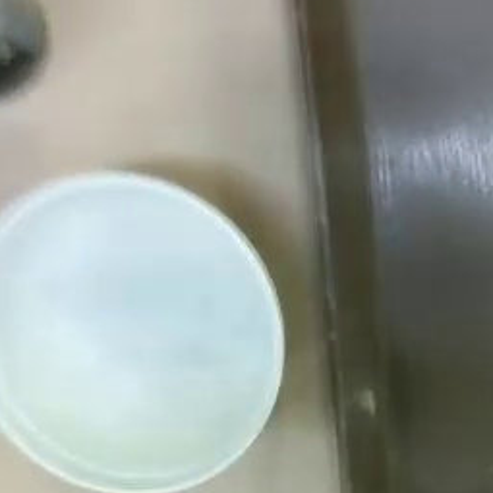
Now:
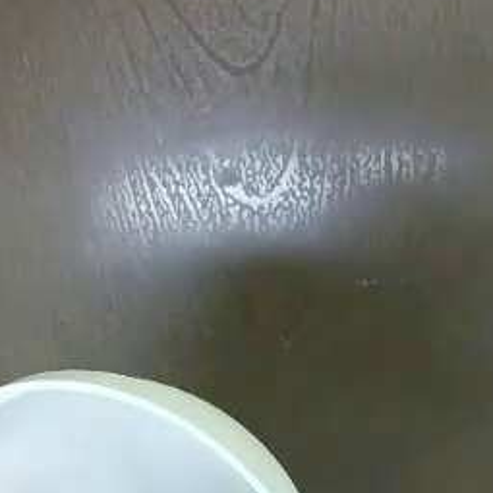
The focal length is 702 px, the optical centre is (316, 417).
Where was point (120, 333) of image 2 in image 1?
out of view
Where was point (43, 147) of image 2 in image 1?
out of view
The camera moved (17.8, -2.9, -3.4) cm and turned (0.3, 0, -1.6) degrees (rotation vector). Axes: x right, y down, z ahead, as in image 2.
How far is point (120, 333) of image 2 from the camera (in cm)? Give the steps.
Same point in image 1: out of view, so can't triangulate
Depth ≈ 28.0 cm
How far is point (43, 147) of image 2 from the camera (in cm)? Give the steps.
Same point in image 1: out of view, so can't triangulate
Depth ≈ 25.2 cm
